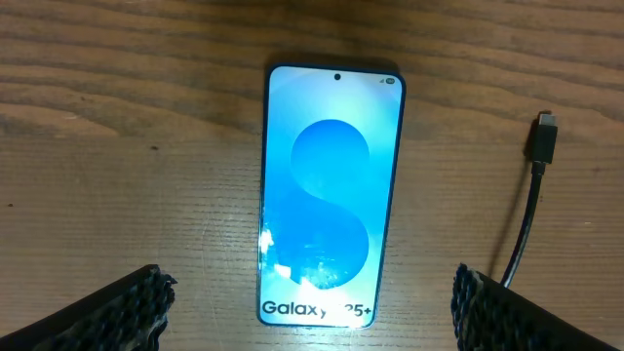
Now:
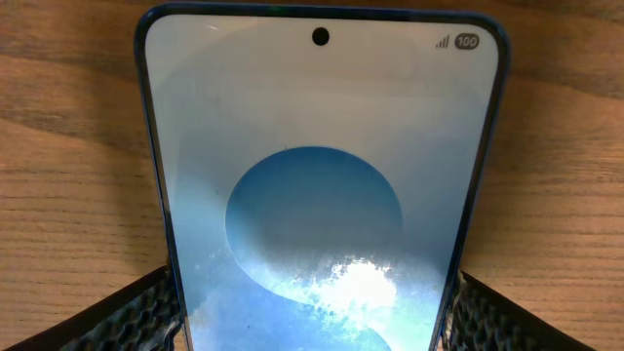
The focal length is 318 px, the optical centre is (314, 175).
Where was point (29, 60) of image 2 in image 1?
[209, 91]
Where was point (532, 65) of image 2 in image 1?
[415, 94]
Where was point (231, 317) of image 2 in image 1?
[287, 215]
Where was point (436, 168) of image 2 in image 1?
[380, 134]
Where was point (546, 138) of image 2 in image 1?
[426, 124]
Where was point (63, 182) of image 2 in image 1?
[210, 147]
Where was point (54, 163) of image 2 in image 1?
[208, 137]
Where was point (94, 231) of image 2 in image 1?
[219, 173]
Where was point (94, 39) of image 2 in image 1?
[238, 83]
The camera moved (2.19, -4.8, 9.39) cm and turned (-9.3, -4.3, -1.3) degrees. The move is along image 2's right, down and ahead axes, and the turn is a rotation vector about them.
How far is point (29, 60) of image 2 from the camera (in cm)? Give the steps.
In image 1: (209, 91)
Lens distortion: small
With the camera's turn undone = (209, 91) rotated by (9.3, 4.3, 1.3) degrees = (232, 33)
Disparity in x = 232 - 29 = 203 px
Pixels from centre = 232 - 314 = -82 px
Depth = (focal length · move right - pixels from centre · move ahead) / disparity = (318 · 2.19 - (-82) · 9.39) / 203 = (696.42 - (-769.98)) / 203 = 1466.4 / 203 = 7.2 cm
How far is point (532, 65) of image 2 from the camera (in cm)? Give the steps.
In image 1: (415, 94)
Lens distortion: small
With the camera's turn undone = (415, 94) rotated by (9.3, 4.3, 1.3) degrees = (451, 36)
Disparity in x = 451 - 532 = -81 px
Pixels from centre = 451 - 314 = 137 px
Depth = (focal length · move right - pixels from centre · move ahead) / disparity = (318 · 2.19 - 137 · 9.39) / (-81) = (696.42 - 1286.43) / (-81) = -590.01 / (-81) = 7.3 cm
